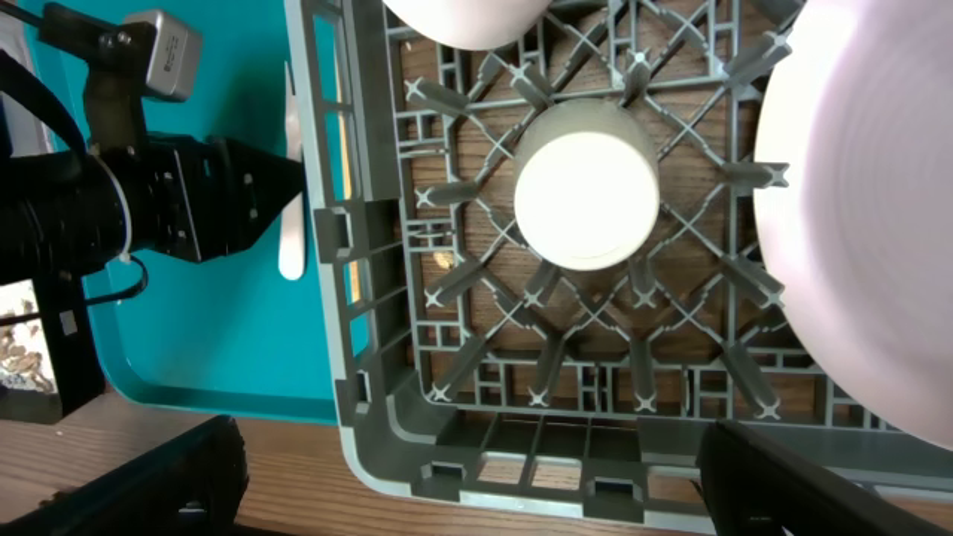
**Question:** left or right for the teal plastic tray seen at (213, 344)
**Answer:** Left

**Question:** How far forward, along the gripper's axis, is the pink plate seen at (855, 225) from the tips of the jaws?
**Answer:** 165 mm

**Question:** Check whether the pink plate lies right of the TCP. Answer yes or no.
**Answer:** Yes

**Question:** Depth to the teal plastic tray, please.
**Answer:** 425 mm

